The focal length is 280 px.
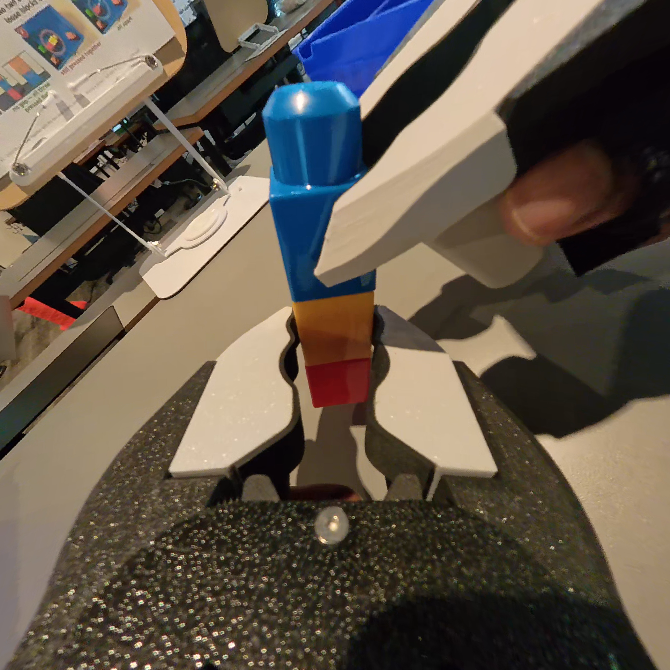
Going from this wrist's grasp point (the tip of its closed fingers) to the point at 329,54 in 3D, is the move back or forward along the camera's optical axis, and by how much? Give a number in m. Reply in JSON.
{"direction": "forward", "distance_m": 0.139}

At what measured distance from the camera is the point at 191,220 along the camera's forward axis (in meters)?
0.47

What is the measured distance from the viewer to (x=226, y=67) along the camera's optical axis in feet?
5.32

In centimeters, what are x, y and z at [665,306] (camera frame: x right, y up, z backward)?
(15.7, 1.3, -13.3)

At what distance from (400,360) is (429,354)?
1.1cm

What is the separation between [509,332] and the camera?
158mm

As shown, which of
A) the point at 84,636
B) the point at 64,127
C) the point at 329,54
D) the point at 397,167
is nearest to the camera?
the point at 84,636

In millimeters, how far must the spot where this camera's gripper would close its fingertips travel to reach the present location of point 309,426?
80

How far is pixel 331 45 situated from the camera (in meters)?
0.27

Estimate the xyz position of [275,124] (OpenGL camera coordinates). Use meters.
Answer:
(-0.015, 0.051, -0.068)

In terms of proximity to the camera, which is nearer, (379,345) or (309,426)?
(379,345)

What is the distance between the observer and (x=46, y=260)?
123.6 cm

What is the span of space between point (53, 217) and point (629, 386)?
3262 mm

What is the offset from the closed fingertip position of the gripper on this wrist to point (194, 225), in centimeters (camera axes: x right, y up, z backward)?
(-20.9, 15.4, -27.5)

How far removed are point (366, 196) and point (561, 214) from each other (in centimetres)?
4.3

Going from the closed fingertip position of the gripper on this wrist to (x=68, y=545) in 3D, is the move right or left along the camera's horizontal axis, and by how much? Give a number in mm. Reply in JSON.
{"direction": "left", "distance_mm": 48}

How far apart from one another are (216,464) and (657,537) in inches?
5.96

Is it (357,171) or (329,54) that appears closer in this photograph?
(357,171)

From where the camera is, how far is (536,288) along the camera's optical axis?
0.16 meters

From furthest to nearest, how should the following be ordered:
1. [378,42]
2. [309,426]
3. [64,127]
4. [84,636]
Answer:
[64,127], [378,42], [309,426], [84,636]

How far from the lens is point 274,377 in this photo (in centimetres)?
8.7

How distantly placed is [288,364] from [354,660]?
0.07 m

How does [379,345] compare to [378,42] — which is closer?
[379,345]

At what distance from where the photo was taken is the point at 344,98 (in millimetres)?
67

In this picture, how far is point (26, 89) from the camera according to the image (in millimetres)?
296

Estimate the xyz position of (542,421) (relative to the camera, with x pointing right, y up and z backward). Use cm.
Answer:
(9.7, -4.0, -13.1)

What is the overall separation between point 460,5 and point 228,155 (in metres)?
2.37
